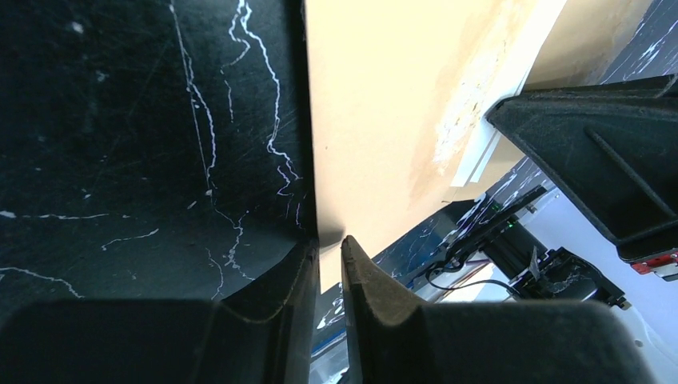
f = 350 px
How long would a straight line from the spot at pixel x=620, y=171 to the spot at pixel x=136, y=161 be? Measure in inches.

around 7.1 in

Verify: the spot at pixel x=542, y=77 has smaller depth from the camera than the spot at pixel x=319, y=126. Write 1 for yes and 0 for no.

0

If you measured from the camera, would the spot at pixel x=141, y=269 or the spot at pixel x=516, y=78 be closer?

the spot at pixel x=141, y=269

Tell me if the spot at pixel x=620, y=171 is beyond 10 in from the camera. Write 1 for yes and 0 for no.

0

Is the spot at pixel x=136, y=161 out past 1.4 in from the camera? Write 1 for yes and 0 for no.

1

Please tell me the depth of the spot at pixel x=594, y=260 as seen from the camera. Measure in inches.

around 25.7 in

